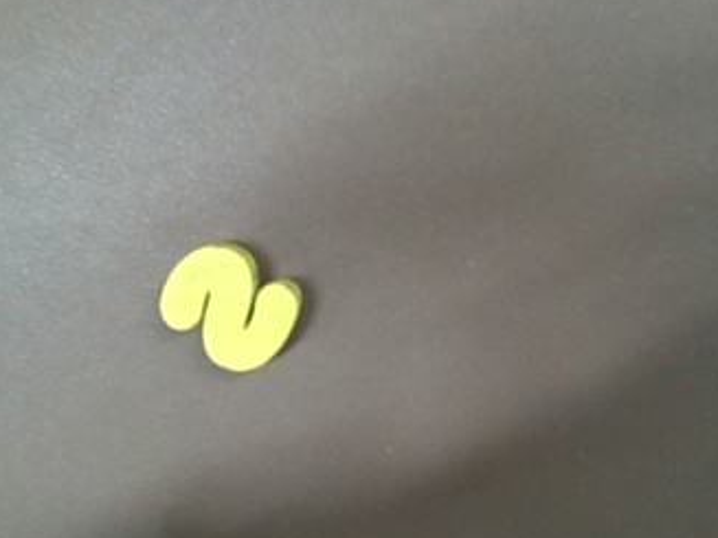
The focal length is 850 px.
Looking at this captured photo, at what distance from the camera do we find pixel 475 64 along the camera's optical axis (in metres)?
0.160

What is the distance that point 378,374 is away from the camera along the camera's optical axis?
0.547 ft

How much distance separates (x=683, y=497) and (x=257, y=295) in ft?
0.307

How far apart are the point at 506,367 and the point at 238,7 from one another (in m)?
0.085

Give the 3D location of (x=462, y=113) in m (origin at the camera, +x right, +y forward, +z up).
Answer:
(0.019, 0.161, 0.029)

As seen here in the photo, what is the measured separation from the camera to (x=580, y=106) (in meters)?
0.160

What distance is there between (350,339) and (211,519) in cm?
4.7

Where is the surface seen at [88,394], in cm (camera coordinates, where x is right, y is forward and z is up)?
(-5.4, 16.9, -2.5)

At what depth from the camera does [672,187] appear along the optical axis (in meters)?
0.161

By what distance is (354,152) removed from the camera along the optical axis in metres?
0.162

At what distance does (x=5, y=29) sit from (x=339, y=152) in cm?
6.7

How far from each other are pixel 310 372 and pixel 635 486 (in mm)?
69

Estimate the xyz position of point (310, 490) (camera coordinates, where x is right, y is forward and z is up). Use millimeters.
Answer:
(-10, 170, -45)

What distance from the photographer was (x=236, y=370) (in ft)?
0.524

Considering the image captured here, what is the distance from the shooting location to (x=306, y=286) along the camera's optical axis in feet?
0.543

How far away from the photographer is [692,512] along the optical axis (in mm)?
168

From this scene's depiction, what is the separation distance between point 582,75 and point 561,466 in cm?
7.5

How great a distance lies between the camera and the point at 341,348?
0.546 ft
